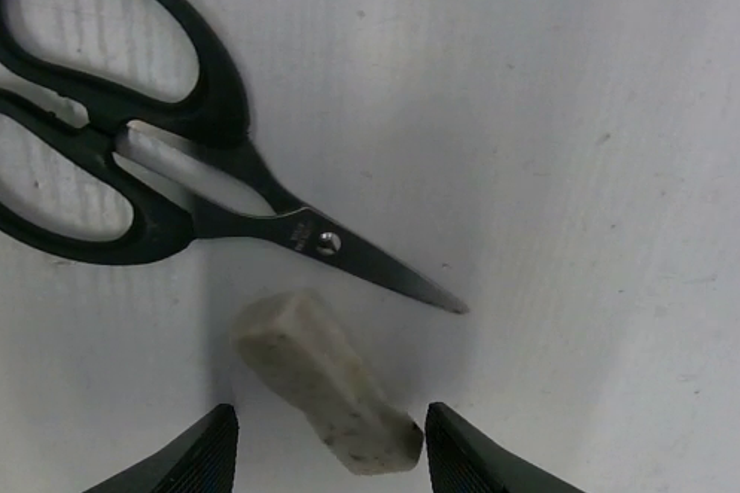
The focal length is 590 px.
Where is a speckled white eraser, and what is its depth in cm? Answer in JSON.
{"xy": [289, 338], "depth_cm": 13.1}
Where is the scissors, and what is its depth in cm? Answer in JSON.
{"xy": [210, 118], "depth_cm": 11.4}
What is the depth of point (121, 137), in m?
0.115
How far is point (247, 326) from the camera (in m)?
0.137
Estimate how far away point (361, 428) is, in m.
0.139
